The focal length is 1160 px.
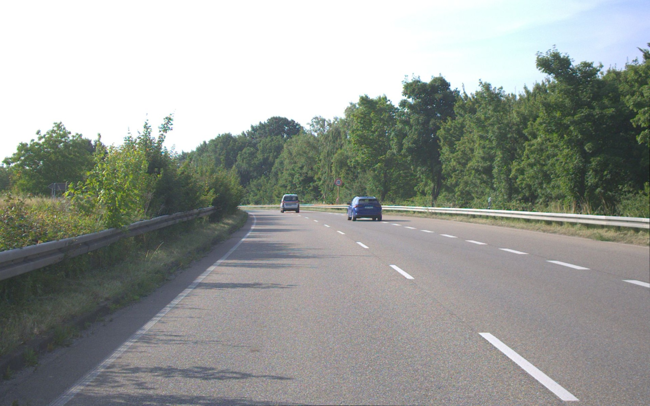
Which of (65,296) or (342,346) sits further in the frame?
(65,296)

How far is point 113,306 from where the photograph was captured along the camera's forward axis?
47.1ft

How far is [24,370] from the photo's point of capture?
9828mm

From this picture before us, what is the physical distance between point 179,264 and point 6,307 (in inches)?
400

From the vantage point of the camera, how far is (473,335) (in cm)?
1255

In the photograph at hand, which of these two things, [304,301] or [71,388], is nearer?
[71,388]

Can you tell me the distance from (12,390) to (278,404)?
2.24 m

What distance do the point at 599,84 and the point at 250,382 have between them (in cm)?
4222

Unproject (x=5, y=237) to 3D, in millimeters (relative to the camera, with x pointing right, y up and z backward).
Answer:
(-3409, -408, -12479)

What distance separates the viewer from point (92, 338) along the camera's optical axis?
1244 cm

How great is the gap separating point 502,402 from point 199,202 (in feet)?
83.4

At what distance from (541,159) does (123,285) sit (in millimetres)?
46170

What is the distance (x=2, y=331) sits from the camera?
36.8 ft

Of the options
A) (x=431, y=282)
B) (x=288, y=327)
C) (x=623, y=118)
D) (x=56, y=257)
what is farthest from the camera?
(x=623, y=118)

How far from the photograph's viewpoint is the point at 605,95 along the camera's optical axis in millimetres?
48324

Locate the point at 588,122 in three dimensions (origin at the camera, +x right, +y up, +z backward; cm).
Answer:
(1088, 311, -4741)

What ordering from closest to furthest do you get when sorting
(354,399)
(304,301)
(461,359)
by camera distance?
(354,399) < (461,359) < (304,301)

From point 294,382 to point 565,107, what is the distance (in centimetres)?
4056

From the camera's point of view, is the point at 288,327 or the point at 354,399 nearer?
the point at 354,399

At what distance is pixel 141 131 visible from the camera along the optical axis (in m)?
29.5

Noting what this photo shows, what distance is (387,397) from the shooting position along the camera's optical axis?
350 inches

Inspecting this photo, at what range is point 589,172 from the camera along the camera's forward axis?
4910 centimetres

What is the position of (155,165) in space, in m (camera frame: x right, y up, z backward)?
(-3.70, 0.73, -25.66)
